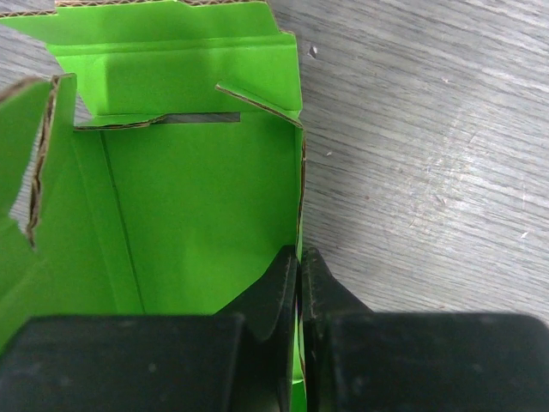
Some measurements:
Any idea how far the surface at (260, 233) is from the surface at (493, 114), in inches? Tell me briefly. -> As the crow flies, the surface at (260, 233) to the surface at (493, 114) is 3.7 in.
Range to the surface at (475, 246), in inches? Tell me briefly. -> The surface at (475, 246) lies at roughly 5.4 in from the camera.
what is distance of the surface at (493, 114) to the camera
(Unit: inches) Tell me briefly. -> The depth of the surface at (493, 114) is 4.7 in.
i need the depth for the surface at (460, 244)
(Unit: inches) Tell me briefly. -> The surface at (460, 244) sits 5.4 in from the camera.
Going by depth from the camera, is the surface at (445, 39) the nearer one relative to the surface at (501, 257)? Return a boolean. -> true
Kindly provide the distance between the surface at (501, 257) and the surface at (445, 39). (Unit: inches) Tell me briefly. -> The estimated distance from the surface at (445, 39) to the surface at (501, 257) is 3.3 in.
